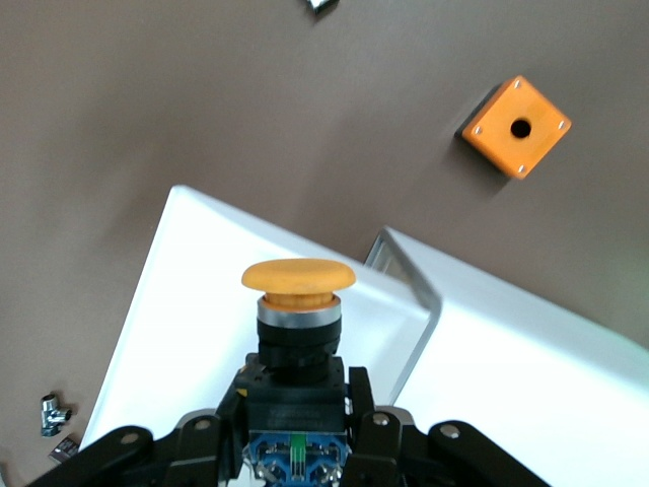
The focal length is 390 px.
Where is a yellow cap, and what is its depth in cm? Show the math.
Pixel: (299, 276)
Edge pixels: (243, 284), (350, 284)
Size in the image = 350 - 243 = 107 px
True size ~ 3.6 cm
Distance = focal length * true size / size in the image = 390 * 3.6 / 107 = 13.1 cm
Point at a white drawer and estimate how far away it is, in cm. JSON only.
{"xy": [184, 305], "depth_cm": 29.6}
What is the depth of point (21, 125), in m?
0.482
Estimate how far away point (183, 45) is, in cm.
45.5
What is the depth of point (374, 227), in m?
0.500
